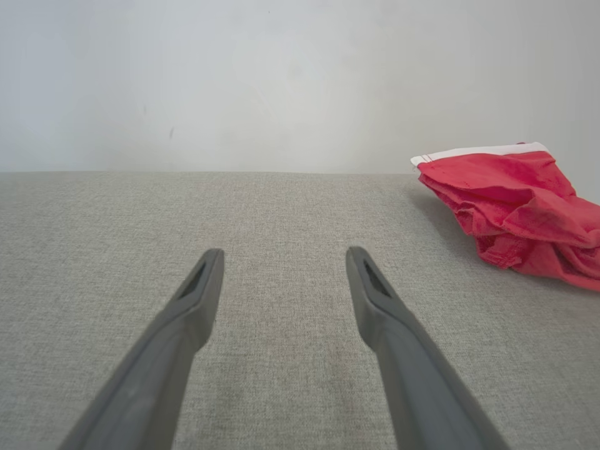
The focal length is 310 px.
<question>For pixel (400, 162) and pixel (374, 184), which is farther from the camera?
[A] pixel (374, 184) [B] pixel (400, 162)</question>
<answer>[B]</answer>
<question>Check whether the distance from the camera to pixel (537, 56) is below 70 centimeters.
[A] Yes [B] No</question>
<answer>[A]</answer>
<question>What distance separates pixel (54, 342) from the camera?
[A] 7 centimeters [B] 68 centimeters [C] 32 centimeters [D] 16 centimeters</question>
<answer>[D]</answer>
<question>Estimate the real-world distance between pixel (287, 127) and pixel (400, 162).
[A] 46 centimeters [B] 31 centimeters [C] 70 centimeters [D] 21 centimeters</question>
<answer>[D]</answer>
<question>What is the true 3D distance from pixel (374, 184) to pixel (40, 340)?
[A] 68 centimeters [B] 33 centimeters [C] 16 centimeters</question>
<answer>[B]</answer>
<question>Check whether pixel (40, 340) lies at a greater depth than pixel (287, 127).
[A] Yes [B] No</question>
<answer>[B]</answer>
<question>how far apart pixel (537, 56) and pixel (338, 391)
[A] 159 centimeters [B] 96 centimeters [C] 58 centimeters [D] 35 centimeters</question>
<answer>[C]</answer>
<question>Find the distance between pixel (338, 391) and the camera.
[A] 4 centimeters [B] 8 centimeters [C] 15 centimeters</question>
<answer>[C]</answer>
